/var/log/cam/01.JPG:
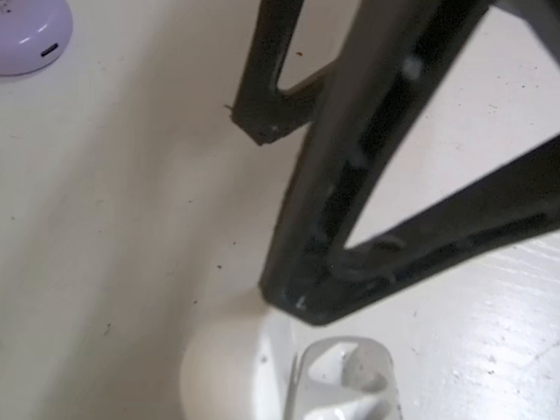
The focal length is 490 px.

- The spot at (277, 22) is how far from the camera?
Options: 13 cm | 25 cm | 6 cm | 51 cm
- 13 cm
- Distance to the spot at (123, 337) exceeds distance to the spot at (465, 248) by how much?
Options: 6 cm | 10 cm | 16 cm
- 10 cm
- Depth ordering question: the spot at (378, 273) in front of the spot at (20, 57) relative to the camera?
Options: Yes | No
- Yes
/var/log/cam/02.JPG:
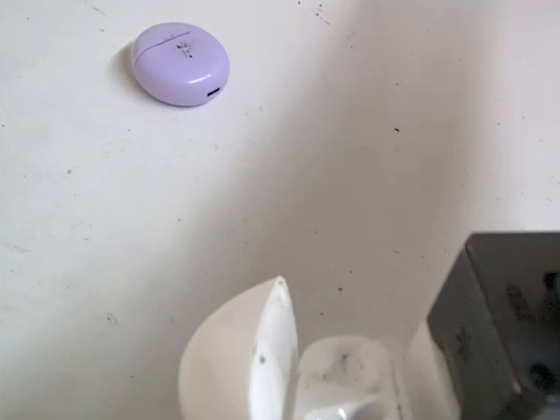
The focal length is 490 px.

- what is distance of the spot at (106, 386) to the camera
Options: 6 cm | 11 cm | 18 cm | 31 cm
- 18 cm
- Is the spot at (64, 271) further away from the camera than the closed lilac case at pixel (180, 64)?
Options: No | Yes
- No
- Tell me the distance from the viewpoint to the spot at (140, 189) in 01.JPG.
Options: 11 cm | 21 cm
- 21 cm
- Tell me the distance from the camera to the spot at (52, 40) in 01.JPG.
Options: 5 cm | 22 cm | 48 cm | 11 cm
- 22 cm
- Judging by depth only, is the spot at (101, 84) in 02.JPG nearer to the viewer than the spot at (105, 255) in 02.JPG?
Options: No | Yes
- No
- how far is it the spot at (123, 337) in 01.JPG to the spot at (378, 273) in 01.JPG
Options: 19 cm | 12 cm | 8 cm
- 12 cm
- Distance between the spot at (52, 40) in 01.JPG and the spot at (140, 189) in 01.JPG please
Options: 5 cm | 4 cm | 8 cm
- 8 cm
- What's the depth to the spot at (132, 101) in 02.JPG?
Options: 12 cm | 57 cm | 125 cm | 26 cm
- 26 cm
